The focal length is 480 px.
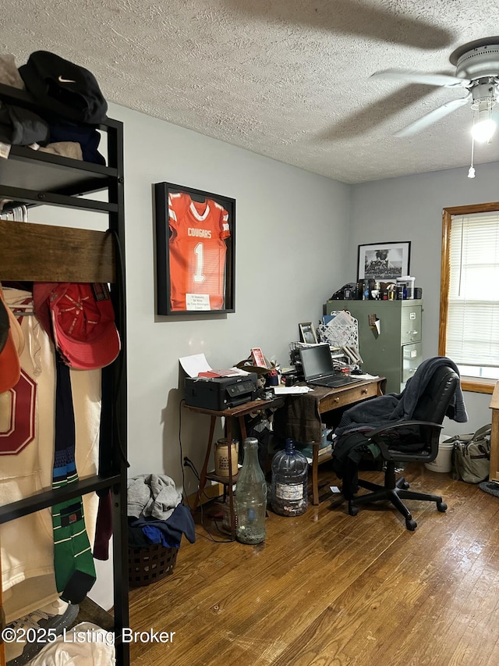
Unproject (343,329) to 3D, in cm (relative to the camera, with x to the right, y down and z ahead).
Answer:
(85, -4, 431)

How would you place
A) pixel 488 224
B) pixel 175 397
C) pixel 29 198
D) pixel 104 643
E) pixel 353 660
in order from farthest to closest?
pixel 488 224 → pixel 175 397 → pixel 353 660 → pixel 104 643 → pixel 29 198

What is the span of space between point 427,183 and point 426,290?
3.11 feet

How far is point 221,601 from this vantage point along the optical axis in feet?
7.46

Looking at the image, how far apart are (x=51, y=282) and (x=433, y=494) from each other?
3.16m

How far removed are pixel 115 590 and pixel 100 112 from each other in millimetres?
1313

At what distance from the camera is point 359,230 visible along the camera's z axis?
470cm

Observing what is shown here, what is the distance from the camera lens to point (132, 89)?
8.01 ft

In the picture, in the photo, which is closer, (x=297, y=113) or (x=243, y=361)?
(x=297, y=113)

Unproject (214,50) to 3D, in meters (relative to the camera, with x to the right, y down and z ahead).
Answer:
(-0.15, -1.21, 2.04)

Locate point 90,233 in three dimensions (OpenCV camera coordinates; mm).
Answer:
(-420, -264, 1260)

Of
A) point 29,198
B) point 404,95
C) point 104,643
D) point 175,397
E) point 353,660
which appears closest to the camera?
point 29,198

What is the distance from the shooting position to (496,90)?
2.12 m

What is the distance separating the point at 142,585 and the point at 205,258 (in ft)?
6.45

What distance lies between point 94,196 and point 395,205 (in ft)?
9.58

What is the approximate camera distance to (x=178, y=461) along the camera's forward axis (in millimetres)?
3145

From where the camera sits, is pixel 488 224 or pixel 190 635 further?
pixel 488 224

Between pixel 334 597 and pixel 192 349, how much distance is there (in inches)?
66.0

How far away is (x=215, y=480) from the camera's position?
9.75ft

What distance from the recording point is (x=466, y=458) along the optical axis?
3641 mm

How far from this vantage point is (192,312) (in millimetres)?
3123

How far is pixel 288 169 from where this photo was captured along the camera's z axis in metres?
3.92

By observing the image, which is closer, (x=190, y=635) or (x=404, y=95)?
(x=190, y=635)
